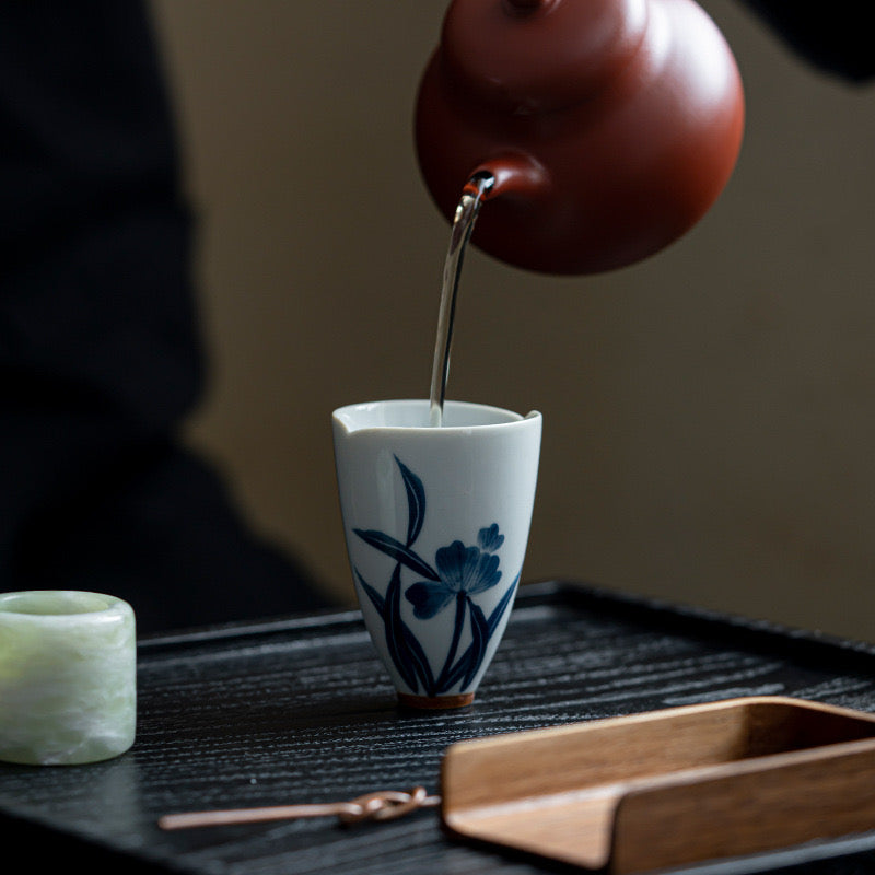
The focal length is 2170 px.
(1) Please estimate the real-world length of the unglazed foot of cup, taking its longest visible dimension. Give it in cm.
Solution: 2.5 centimetres
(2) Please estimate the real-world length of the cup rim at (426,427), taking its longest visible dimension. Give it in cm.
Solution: 7.3 centimetres
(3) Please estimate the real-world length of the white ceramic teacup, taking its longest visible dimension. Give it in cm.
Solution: 10.4 centimetres
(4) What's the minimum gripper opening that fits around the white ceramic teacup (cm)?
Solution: 6.2 centimetres
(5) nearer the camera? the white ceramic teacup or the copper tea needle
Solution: The copper tea needle
